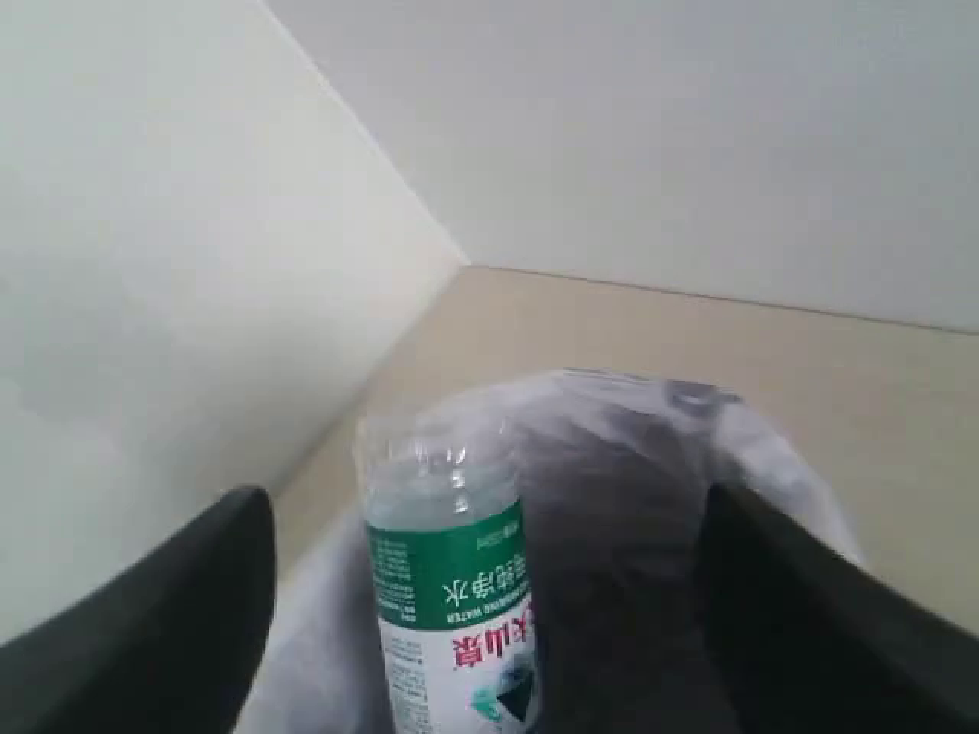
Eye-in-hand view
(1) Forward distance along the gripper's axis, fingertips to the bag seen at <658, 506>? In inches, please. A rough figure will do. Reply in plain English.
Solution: 8 in in the pointing direction.
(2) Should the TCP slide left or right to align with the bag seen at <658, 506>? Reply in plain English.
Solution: I'm going with right.
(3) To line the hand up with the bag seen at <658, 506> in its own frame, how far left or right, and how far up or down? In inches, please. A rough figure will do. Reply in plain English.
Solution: You'd move 3 in to the right and 5 in down.
